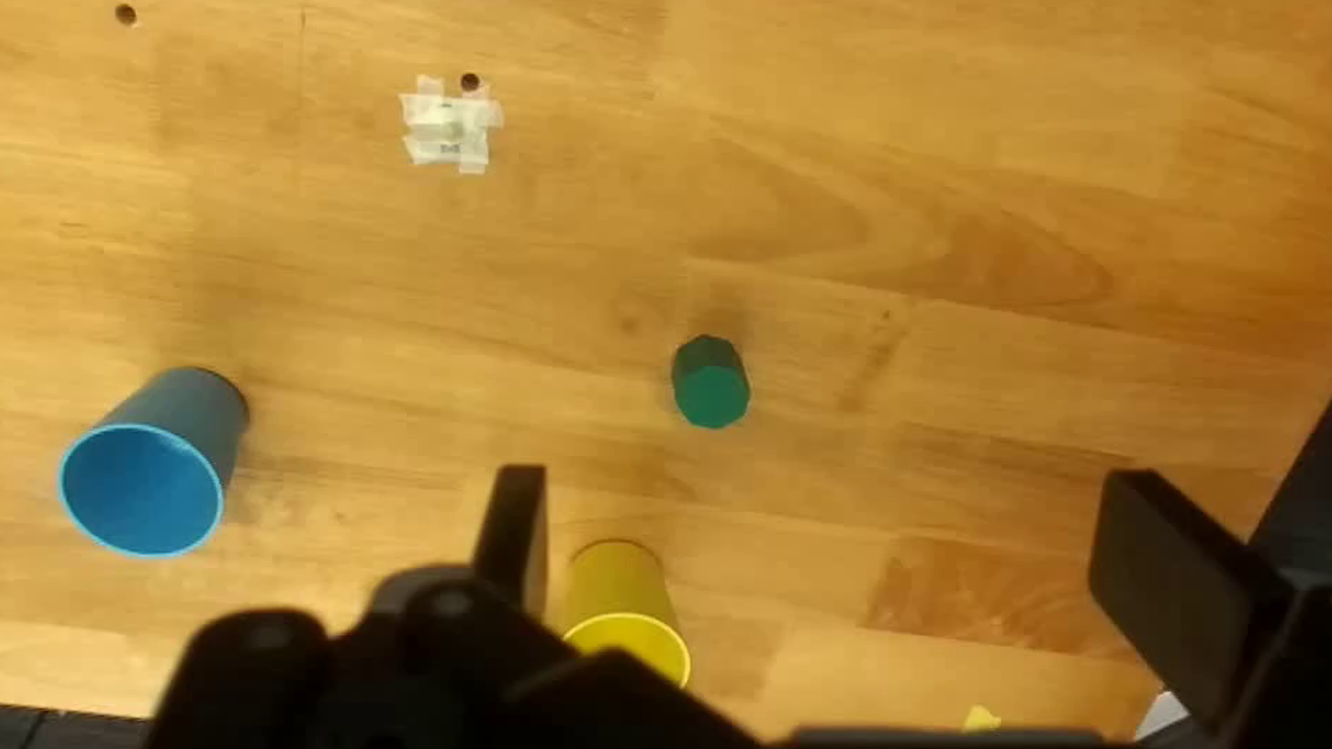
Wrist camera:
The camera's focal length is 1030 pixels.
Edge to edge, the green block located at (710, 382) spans 4 centimetres.
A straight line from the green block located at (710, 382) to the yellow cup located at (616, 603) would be 13 centimetres long.
